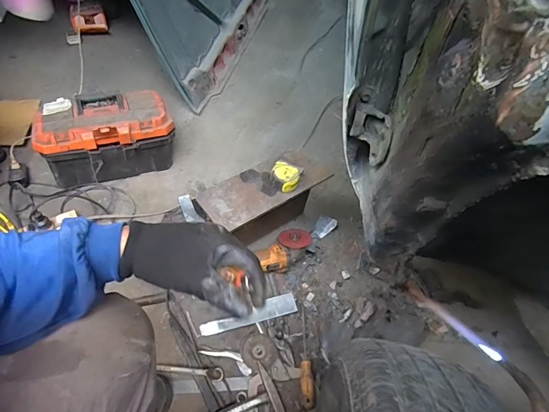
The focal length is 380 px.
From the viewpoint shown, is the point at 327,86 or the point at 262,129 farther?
the point at 327,86

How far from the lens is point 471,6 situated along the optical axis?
1.138 feet

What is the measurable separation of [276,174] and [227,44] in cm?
114.3

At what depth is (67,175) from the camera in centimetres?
110.8

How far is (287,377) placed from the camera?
0.88 metres

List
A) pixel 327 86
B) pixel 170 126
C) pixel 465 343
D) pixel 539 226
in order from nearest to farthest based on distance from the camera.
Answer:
pixel 539 226
pixel 465 343
pixel 170 126
pixel 327 86

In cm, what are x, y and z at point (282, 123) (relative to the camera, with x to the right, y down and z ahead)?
(2.9, -33.3, 155.7)

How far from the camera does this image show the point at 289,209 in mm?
1118

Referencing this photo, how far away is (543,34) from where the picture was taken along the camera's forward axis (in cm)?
25.1

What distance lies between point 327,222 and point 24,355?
2.995 ft

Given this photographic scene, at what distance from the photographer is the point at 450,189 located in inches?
15.72

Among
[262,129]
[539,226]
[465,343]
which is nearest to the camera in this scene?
[539,226]

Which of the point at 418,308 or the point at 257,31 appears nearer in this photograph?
the point at 418,308

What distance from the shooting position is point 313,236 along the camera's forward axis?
3.827 ft

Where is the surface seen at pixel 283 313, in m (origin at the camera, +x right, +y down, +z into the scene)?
(0.020, 0.265, 0.957)

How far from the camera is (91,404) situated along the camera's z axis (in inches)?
14.44

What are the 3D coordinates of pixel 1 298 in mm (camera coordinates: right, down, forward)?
(-267, 90, 350)

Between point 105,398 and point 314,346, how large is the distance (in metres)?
0.64

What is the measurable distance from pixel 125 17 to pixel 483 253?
1.90 m

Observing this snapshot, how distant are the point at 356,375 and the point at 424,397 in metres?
0.07

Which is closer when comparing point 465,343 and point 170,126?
point 465,343

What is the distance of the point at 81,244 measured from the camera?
1.211 ft

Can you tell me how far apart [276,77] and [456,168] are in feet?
5.01
